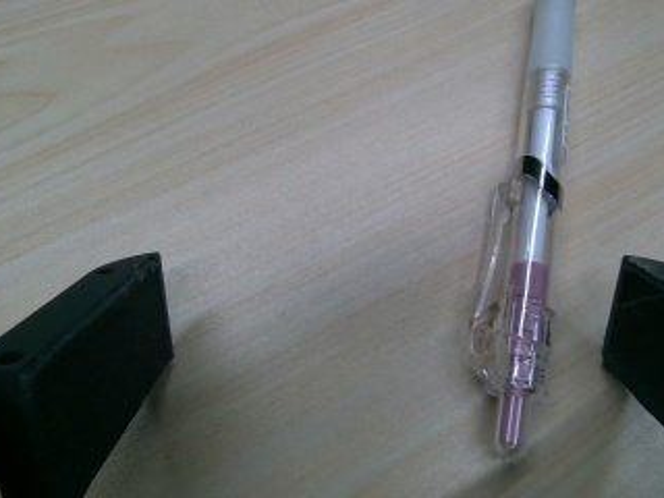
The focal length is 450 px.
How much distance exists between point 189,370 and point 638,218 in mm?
116

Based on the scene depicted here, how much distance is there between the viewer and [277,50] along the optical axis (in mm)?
139

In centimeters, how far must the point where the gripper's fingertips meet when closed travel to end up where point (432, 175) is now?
3.0

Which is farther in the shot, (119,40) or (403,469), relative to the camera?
(119,40)

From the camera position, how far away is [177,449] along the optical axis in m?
0.09

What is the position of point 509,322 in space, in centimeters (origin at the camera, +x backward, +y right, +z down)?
(-9.8, 3.9, 1.6)

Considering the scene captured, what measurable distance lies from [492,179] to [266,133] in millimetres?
63

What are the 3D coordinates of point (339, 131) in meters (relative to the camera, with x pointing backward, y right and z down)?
(-0.125, 0.002, -0.033)

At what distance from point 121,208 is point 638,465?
133mm

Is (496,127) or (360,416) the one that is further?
(496,127)

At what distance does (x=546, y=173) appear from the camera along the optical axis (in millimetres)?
111

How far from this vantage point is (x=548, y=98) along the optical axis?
11.9 cm

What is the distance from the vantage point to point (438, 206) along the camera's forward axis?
115mm

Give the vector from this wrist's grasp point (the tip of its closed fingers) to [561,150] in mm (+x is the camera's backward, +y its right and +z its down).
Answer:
(-3, 46, -32)

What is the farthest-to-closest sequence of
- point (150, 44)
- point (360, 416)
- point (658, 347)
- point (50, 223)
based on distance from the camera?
point (150, 44)
point (50, 223)
point (360, 416)
point (658, 347)

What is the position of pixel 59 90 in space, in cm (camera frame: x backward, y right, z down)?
(-13.5, -8.1, -4.7)

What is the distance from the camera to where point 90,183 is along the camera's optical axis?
12.0 cm

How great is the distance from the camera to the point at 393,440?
9.3cm

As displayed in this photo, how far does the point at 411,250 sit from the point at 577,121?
6.3 centimetres

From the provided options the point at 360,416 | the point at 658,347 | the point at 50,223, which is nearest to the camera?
the point at 658,347

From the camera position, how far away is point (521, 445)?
88 mm

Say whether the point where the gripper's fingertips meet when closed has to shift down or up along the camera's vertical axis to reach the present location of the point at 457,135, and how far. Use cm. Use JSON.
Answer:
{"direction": "up", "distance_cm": 3.8}

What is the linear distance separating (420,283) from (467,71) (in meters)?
0.07

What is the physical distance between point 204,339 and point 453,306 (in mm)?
58

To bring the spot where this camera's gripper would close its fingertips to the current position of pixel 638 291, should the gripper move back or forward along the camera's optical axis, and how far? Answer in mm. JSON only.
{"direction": "back", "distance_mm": 36}

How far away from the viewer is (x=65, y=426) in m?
0.06
